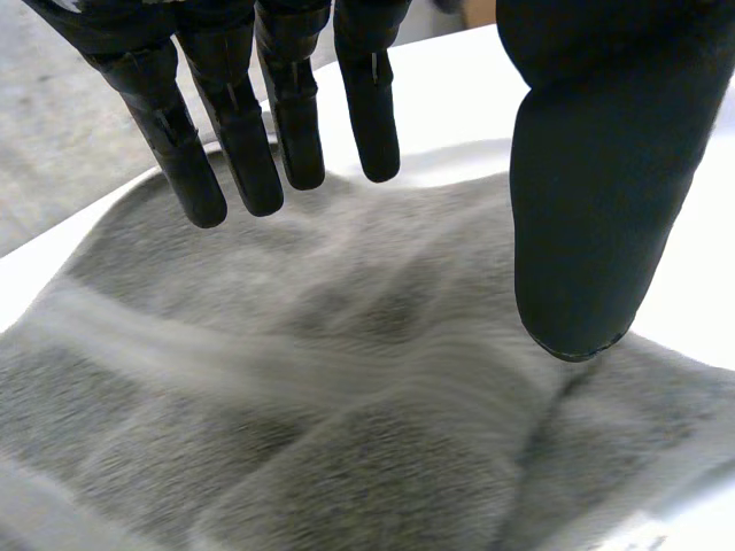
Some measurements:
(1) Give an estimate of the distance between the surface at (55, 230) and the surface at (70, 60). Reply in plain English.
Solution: Straight-line distance, the surface at (55, 230) to the surface at (70, 60): 242mm.
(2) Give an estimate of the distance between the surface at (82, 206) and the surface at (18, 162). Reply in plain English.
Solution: Straight-line distance, the surface at (82, 206) to the surface at (18, 162): 92mm.
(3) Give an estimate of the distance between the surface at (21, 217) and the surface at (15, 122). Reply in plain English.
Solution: Straight-line distance, the surface at (21, 217) to the surface at (15, 122): 126mm.
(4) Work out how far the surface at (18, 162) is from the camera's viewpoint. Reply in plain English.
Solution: The distance from the camera to the surface at (18, 162) is 605mm.
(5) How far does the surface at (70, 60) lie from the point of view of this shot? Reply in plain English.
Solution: The surface at (70, 60) has a depth from the camera of 631mm.
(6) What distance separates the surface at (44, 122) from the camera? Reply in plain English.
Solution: The distance between the lens and the surface at (44, 122) is 619mm.
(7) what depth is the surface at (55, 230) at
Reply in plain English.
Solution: From where the picture was taken, the surface at (55, 230) is about 626mm away.
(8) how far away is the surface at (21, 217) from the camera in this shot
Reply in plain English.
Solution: The range from the camera to the surface at (21, 217) is 616mm.
